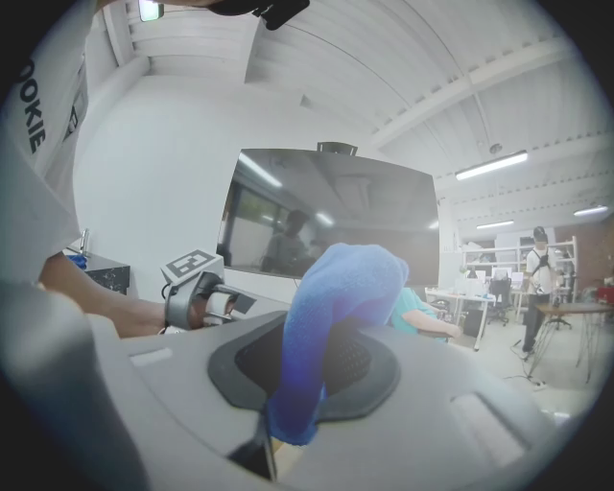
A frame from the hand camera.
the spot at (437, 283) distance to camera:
641 mm.
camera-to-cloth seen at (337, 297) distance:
77 mm.
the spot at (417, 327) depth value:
714 mm.
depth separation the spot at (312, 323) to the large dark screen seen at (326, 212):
623 mm.
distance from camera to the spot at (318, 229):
688 mm.
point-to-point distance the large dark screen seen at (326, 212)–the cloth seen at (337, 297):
651 mm.
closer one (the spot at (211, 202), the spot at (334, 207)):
The spot at (334, 207).
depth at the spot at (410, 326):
767 mm.
